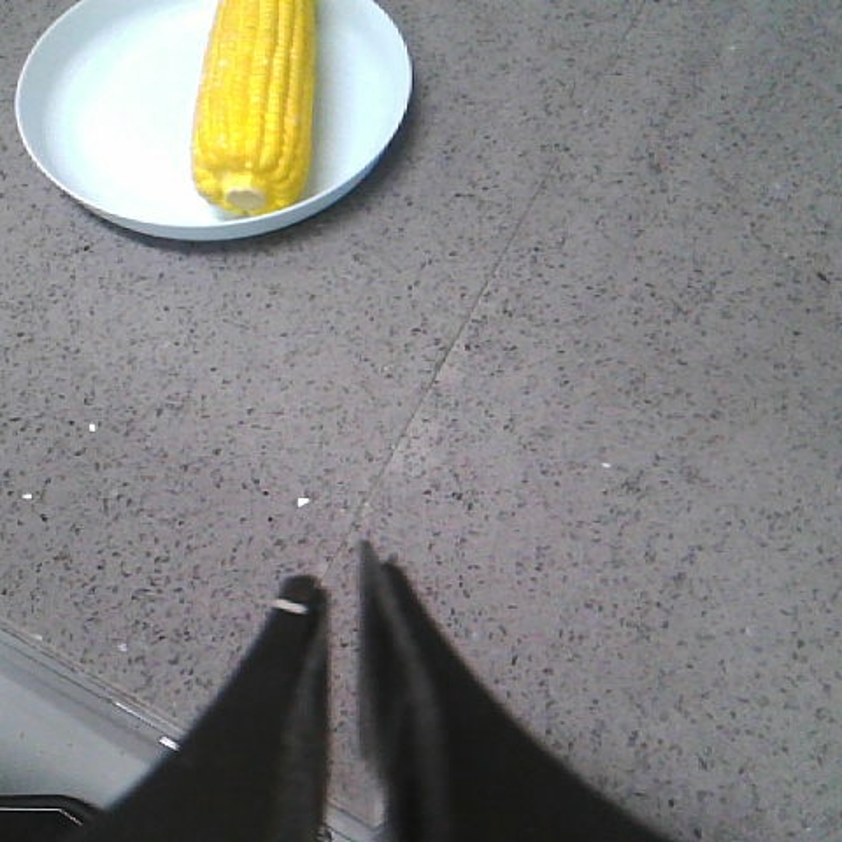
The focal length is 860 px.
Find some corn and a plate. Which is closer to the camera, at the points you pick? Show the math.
Corn: at (253, 127), depth ≈ 35.4 cm
Plate: at (109, 79), depth ≈ 43.4 cm
Depths: 35.4 < 43.4
Answer: corn
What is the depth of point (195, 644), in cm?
29.3
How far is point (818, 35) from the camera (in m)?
0.441
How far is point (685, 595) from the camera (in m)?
0.296
